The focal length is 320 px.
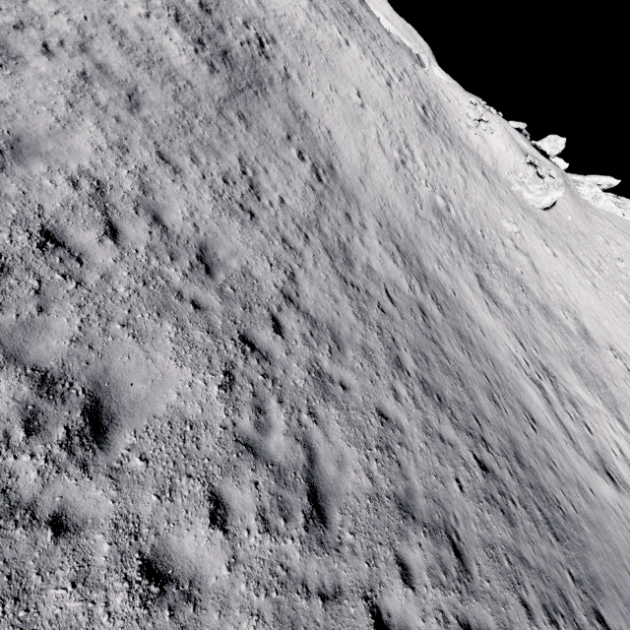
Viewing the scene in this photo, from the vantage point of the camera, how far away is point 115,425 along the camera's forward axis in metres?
4.88

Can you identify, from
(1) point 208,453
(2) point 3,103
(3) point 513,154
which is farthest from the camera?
(3) point 513,154

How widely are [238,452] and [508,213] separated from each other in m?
32.7

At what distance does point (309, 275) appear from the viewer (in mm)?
9891

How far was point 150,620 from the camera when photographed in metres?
3.98

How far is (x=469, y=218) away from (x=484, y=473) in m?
20.0

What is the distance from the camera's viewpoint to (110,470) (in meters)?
4.55

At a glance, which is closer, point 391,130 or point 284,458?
point 284,458

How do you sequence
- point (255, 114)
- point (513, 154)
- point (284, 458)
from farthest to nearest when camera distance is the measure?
point (513, 154), point (255, 114), point (284, 458)

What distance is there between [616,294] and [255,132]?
36341mm

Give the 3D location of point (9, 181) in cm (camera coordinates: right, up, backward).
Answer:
(-576, 251, -593)

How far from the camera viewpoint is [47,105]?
7.32 meters

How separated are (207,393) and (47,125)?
23.1 ft

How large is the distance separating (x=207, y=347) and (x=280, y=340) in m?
1.87

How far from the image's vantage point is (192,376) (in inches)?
235

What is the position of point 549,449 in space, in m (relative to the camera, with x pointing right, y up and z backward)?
(9.76, -5.59, -13.10)

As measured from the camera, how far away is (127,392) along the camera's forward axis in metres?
5.21

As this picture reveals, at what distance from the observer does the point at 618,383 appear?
2138 cm

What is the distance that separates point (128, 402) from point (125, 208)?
453cm

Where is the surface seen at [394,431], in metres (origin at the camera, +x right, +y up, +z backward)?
(2.10, -3.10, -8.36)

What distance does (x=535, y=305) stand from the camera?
22.1 metres

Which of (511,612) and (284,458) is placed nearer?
(284,458)

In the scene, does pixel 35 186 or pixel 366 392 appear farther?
pixel 366 392
